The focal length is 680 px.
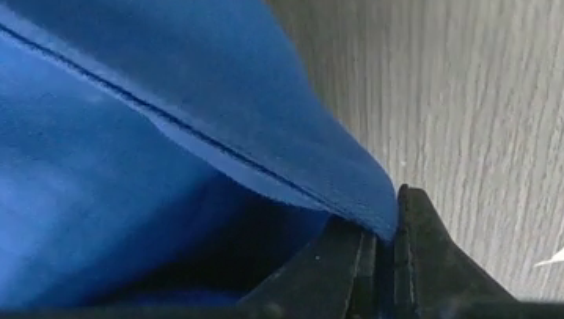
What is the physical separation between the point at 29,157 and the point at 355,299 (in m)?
0.12

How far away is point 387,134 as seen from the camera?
0.24 metres

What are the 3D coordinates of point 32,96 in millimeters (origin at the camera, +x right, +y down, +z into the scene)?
(-58, -15, 172)

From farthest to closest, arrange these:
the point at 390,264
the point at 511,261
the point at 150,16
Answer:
the point at 511,261
the point at 150,16
the point at 390,264

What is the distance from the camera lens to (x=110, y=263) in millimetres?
195

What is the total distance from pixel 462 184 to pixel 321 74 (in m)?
0.07

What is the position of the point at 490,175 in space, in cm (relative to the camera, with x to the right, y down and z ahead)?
(7.6, 0.6, 24.0)

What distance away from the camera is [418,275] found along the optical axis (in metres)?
0.09

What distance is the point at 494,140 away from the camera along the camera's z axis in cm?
22.6

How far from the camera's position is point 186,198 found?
18.3cm

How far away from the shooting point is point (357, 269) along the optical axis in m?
0.09

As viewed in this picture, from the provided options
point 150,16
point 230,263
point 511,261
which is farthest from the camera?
point 511,261

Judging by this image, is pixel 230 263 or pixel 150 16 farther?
pixel 230 263

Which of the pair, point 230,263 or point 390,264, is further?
point 230,263

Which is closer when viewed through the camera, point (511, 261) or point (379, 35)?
point (379, 35)

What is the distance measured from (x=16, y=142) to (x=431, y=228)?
114 mm

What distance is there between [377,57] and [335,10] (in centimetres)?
2.1

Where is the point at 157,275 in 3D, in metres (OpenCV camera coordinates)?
(-0.033, 0.032, 0.198)

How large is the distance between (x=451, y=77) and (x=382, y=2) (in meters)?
0.04

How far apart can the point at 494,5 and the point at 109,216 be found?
0.12 m

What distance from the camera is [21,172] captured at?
0.599ft

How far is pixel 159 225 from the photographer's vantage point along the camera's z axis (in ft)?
0.62

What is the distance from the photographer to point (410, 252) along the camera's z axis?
98mm
